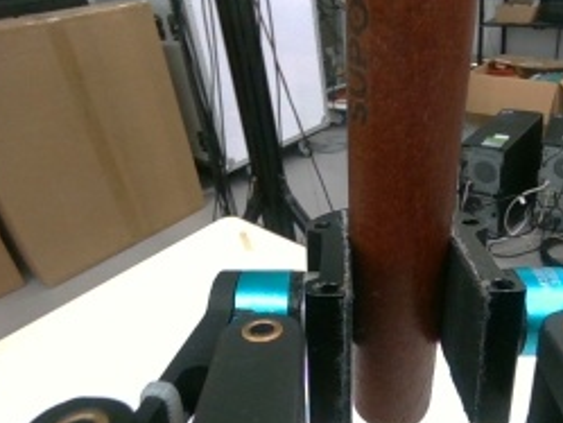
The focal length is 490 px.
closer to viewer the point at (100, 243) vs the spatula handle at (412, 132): spatula handle at (412, 132)
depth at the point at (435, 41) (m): 0.07
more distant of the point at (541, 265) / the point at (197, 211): point at (197, 211)
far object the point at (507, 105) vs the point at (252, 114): point at (507, 105)
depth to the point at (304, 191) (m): 2.37
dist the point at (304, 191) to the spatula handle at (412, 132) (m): 2.30
